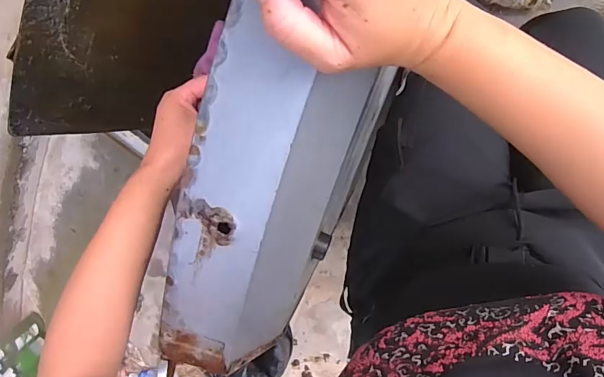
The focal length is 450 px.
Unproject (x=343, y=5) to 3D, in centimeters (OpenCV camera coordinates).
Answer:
(1.6, -7.6, 17.3)

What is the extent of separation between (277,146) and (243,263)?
0.076m

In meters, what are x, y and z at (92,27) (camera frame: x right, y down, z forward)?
(-0.240, -0.183, 0.438)

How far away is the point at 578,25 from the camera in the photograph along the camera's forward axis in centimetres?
46.3

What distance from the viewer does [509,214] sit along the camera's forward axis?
0.424 metres

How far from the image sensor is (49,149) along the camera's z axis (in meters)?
1.013

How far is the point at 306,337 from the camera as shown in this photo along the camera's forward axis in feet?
4.017

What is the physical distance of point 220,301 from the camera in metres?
0.277

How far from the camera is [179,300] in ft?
0.922

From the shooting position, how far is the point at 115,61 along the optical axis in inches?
18.74

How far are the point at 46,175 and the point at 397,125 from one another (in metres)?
0.965

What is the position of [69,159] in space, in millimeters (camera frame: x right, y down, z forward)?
(-588, -83, 1008)

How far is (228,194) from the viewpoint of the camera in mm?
250

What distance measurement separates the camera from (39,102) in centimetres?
43.6
